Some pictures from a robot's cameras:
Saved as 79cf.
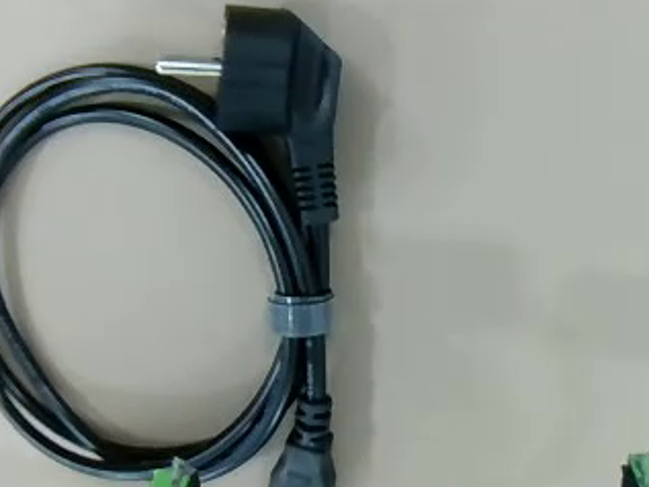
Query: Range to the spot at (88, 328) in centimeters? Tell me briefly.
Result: 27.2 cm or so.
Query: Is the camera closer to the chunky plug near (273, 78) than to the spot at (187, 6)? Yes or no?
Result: Yes
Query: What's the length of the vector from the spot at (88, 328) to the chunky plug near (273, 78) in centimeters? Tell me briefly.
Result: It's about 12.8 cm.
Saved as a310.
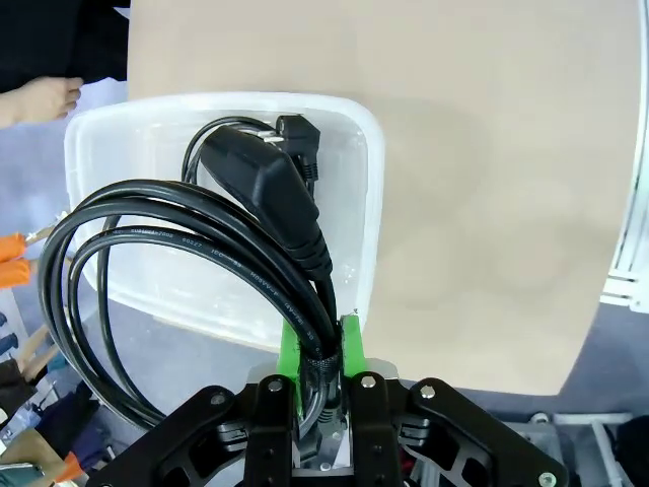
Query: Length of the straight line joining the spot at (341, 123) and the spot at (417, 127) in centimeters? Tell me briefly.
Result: Somewhere around 7.3 cm.
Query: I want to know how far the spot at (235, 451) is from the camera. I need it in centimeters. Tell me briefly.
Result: Around 10.0 cm.
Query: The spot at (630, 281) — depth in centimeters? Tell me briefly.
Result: Estimated at 44.3 cm.
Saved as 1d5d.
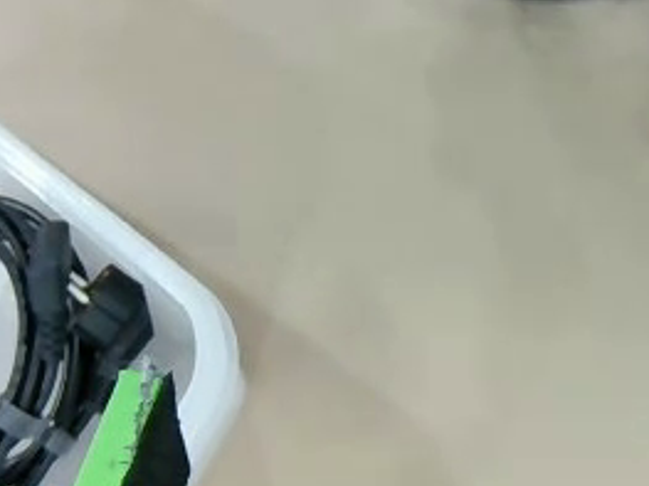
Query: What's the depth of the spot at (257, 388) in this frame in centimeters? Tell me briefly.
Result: That's 43.6 cm.
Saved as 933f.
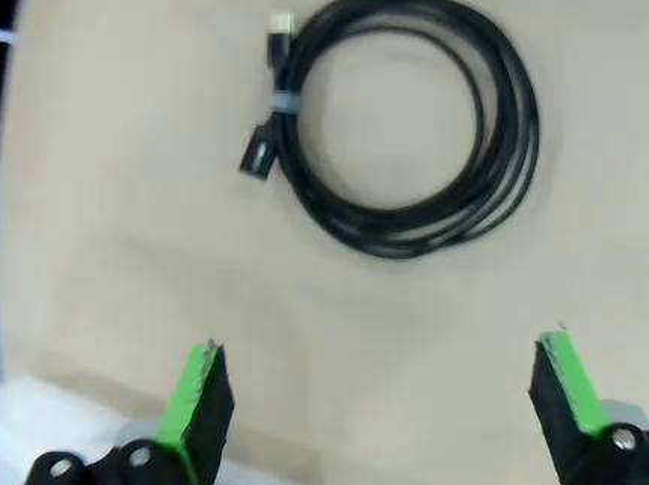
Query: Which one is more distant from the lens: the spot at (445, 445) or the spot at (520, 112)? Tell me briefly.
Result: The farther one is the spot at (445, 445).
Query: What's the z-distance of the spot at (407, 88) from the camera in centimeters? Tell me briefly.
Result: 30.9 cm, roughly.
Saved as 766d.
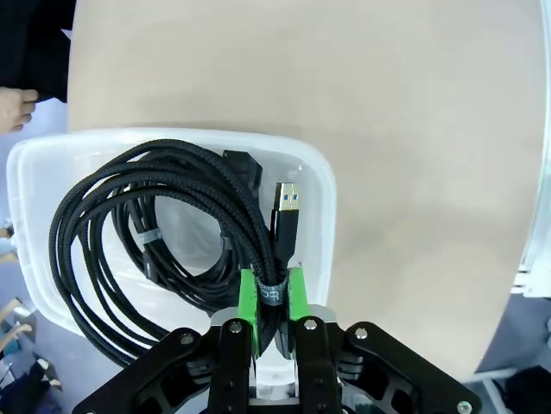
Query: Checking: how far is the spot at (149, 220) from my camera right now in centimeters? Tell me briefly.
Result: Its depth is about 29.6 cm.
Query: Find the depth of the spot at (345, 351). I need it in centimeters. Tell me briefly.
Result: About 9.8 cm from the camera.
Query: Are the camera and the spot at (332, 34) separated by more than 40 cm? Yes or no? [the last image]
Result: No
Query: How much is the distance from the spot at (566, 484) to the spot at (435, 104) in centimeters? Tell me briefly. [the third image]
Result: Roughly 20.3 cm in a straight line.
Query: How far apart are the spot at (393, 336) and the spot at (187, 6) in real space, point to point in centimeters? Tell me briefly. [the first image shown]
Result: Close to 12.9 cm.
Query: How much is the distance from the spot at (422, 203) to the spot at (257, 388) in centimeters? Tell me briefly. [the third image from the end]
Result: ~12.3 cm
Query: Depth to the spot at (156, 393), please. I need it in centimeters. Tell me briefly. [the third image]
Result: That's 13.6 cm.
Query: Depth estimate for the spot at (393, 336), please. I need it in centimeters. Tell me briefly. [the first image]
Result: Around 24.3 cm.
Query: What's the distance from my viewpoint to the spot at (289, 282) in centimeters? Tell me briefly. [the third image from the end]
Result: That's 44.7 cm.
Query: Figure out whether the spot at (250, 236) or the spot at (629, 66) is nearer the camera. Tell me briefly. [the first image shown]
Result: The spot at (629, 66) is closer to the camera.
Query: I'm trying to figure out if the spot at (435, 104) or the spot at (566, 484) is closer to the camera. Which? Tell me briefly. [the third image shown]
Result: The spot at (566, 484) is closer.
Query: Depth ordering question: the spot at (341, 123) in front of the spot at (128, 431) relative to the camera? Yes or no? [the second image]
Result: Yes
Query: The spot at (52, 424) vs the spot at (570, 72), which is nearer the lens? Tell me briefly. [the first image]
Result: The nearer one is the spot at (570, 72).
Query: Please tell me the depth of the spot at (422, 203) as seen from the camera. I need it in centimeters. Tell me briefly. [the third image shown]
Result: About 44.7 cm from the camera.
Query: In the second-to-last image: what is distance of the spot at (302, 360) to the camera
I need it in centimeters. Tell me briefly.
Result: Looks like 35.9 cm.
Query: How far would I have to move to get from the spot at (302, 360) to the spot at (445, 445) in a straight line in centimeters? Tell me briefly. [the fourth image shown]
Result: Roughly 11.2 cm.
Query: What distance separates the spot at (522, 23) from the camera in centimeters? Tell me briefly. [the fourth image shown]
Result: It's 28.4 cm away.
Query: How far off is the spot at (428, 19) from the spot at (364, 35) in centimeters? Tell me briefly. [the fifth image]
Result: Just about 7.5 cm.
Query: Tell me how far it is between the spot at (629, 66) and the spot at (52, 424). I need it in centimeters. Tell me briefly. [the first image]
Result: ~24.8 cm
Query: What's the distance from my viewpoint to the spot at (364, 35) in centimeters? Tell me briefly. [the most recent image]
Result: That's 27.4 cm.
